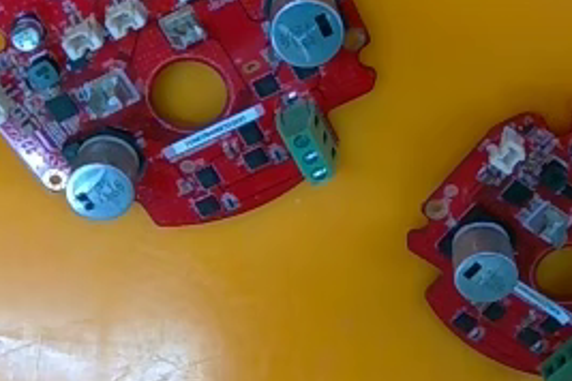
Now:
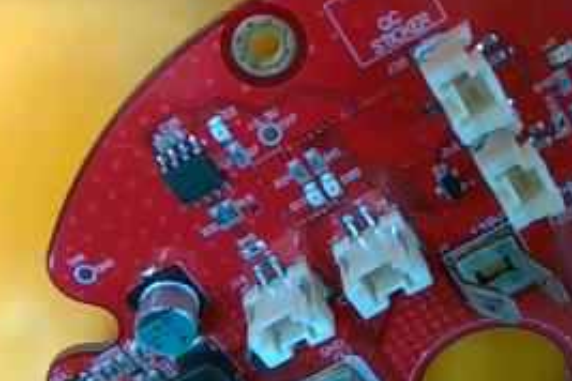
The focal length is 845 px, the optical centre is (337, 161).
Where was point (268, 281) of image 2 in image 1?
[76, 23]
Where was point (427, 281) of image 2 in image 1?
[142, 24]
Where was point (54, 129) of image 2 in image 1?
out of view
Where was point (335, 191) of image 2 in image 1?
out of view
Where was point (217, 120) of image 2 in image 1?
out of view
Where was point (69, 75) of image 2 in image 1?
out of view
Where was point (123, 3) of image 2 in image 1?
out of view
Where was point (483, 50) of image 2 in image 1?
out of view
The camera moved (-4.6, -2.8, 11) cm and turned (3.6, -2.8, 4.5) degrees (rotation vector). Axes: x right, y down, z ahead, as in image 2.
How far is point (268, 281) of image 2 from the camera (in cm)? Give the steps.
Match in image 1: (76, 23)
Lens distortion: small
With the camera's turn undone = (76, 23) rotated by (-3.6, 2.8, -4.5) degrees = (115, 97)
Parallax in y = 97 − 281 = -184 px
Pixels from centre = 97 − 161 = -64 px
Depth = (focal length × move down − pixels from centre × move ahead) / parallax = (845 × (-2.8) − (-64) × 11) / (-184) = (-2366 − (-704)) / (-184) = -1662 / (-184) = 9.0 cm
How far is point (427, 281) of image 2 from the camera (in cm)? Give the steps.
Match in image 1: (142, 24)
Lens distortion: small
With the camera's turn undone = (142, 24) rotated by (-3.6, 2.8, -4.5) degrees = (178, 93)
Parallax in x = 178 − 427 = -249 px
Pixels from centre = 178 − 337 = -159 px
Depth = (focal length × move right − pixels from centre × move ahead) / parallax = (845 × (-4.6) − (-159) × 11) / (-249) = (-3887 − (-1749)) / (-249) = -2138 / (-249) = 8.6 cm
